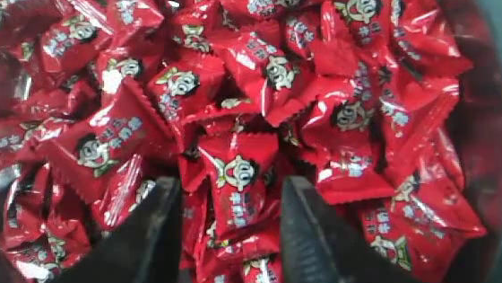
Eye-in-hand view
- fingertip-to-bowl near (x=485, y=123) displacement: 8.1 centimetres right / 1.3 centimetres up / 2.7 centimetres forward
